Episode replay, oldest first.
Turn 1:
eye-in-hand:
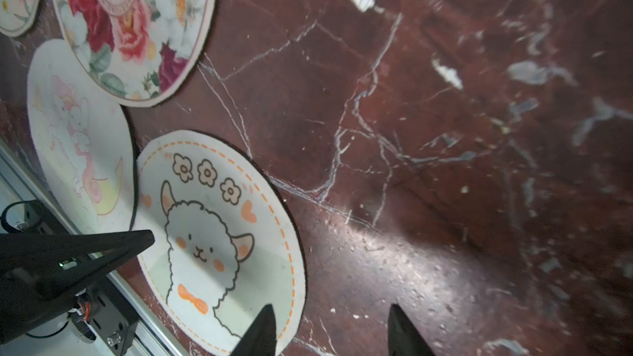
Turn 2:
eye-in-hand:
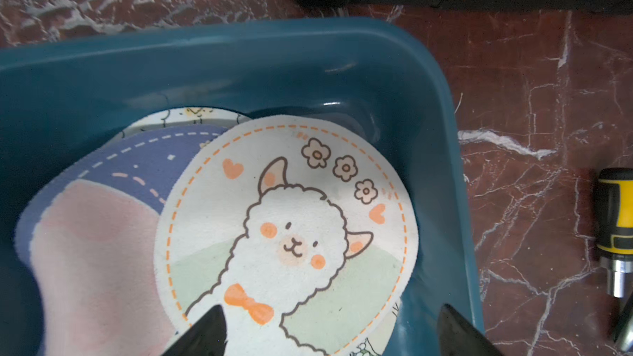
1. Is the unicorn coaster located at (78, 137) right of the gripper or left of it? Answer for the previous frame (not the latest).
Confirmed: left.
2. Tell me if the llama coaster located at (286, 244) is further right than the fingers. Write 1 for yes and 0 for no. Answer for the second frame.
0
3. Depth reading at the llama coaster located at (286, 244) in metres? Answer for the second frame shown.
0.163 meters or so.
